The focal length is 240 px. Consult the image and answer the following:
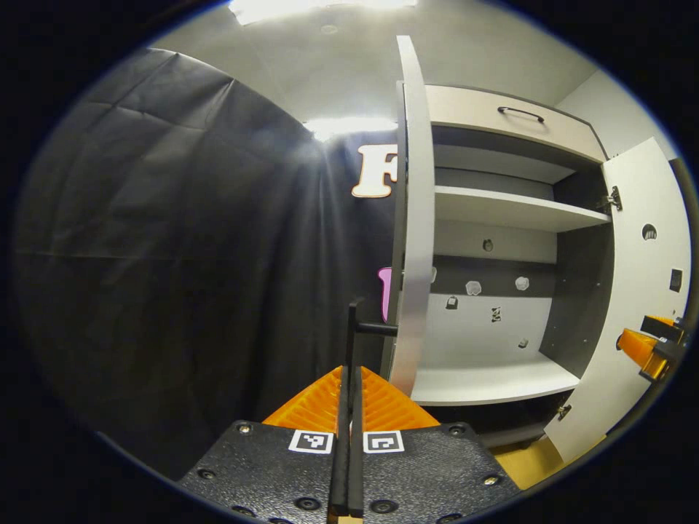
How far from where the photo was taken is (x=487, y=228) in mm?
556

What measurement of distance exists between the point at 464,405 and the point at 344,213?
31.61 inches

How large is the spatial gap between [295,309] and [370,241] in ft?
1.27

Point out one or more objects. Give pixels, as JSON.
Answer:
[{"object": "white shelf", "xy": [509, 212]}]

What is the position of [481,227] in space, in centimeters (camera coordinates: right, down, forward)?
(36.2, -11.0, 56.0)

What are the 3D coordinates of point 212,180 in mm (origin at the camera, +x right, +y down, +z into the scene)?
(-355, -239, 496)

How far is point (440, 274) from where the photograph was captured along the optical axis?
595mm

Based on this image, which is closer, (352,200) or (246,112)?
(246,112)

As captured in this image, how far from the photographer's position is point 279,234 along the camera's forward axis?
0.73 metres

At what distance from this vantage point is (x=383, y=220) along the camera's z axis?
85.3 cm

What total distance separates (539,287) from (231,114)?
41.44 inches

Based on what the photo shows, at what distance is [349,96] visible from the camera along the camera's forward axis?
1.03m

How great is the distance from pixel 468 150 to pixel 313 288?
0.69 meters

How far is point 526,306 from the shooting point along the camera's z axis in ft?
1.68

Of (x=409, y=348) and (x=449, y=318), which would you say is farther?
(x=449, y=318)

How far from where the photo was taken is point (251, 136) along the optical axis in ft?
1.86

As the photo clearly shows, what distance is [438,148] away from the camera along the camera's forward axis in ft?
1.43
